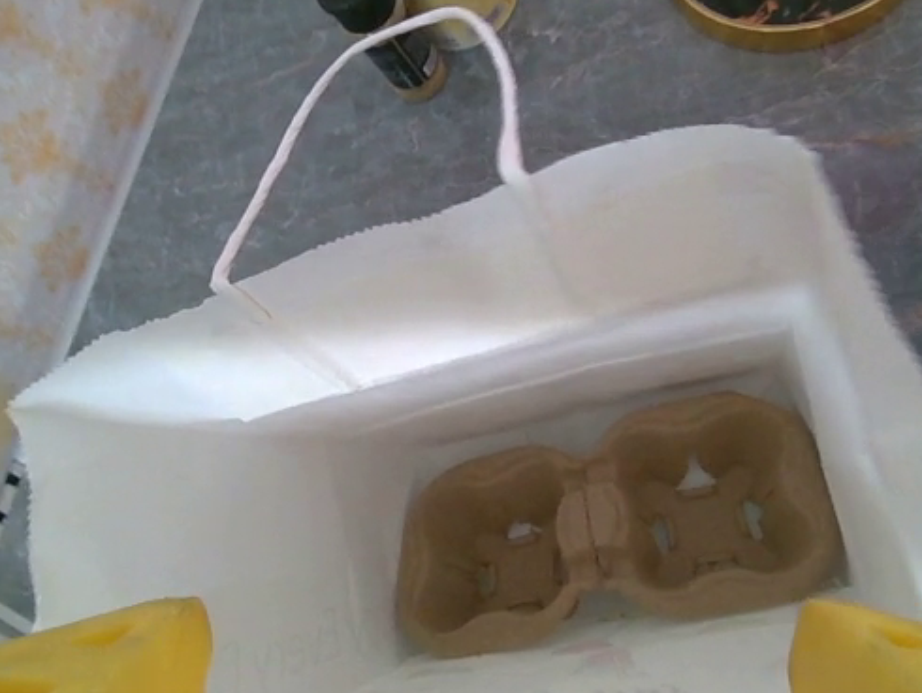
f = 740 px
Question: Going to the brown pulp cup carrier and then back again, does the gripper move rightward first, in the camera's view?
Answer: yes

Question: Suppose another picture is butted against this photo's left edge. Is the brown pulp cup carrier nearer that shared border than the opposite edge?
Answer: no

